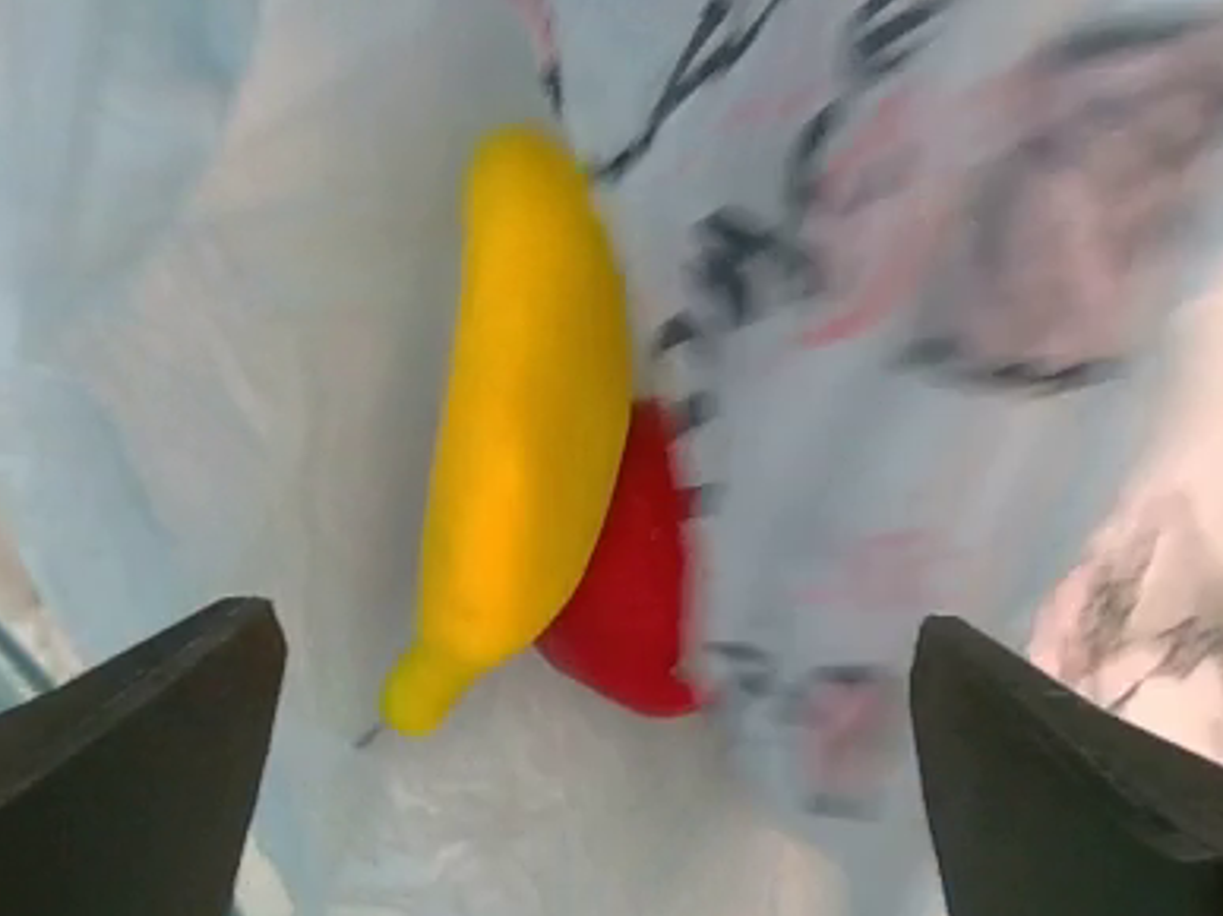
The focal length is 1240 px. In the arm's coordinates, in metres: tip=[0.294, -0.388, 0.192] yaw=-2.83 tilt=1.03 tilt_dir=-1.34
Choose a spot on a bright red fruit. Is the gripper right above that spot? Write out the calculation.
Bright red fruit: pixel (614, 636)
Where the gripper would land: (518, 666)
Error right in the image ≈ 0.019 m
Error up in the image ≈ 0.007 m
Image right, in the arm's axes = (cos(yaw), sin(yaw)) = (cos(-2.83), sin(-2.83)) = (-0.952, -0.307)
Image up, in the arm's axes = (-sin(yaw), cos(yaw)) = (0.307, -0.952)
Move = error right × image right + error up × image up = 0.019 × (-0.952, -0.307) + 0.007 × (0.307, -0.952) = (-0.016, -0.012) m
Goal = tip + move = (0.294, -0.388) + (-0.016, -0.012) = (0.278, -0.400) m
Distance to move = √((-0.016)² + (-0.012)²) = 0.02000 m
Lined up (within 0.02 m)? 0.02000 ≥ 0.02, so no
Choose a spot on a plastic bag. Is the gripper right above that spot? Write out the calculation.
Plastic bag: pixel (567, 911)
Where the gripper would land: (518, 666)
Error right in the image ≈ 0.013 m
Error up in the image ≈ -0.063 m
Image right, in the arm's axes = (cos(yaw), sin(yaw)) = (cos(-2.83), sin(-2.83)) = (-0.952, -0.307)
Image up, in the arm's axes = (-sin(yaw), cos(yaw)) = (0.307, -0.952)
Move = error right × image right + error up × image up = 0.013 × (-0.952, -0.307) + (-0.063) × (0.307, -0.952) = (-0.032, 0.056) m
Goal = tip + move = (0.294, -0.388) + (-0.032, 0.056) = (0.262, -0.332) m
Distance to move = √((-0.032)² + 0.056²) = 0.064 m
Lined up (within 0.02 m)? 0.064 ≥ 0.02, so no
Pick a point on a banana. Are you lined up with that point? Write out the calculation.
Banana: pixel (538, 399)
Where the gripper would land: (518, 666)
Error right in the image ≈ 0.000 m
Error up in the image ≈ 0.052 m
Image right, in the arm's axes = (cos(yaw), sin(yaw)) = (cos(-2.83), sin(-2.83)) = (-0.952, -0.307)
Image up, in the arm's axes = (-sin(yaw), cos(yaw)) = (0.307, -0.952)
Move = error right × image right + error up × image up = 0.000 × (-0.952, -0.307) + 0.052 × (0.307, -0.952) = (0.016, -0.050) m
Goal = tip + move = (0.294, -0.388) + (0.016, -0.050) = (0.310, -0.438) m
Distance to move = √(0.016² + (-0.050)²) = 0.052 m
Lined up (within 0.02 m)? 0.052 ≥ 0.02, so no
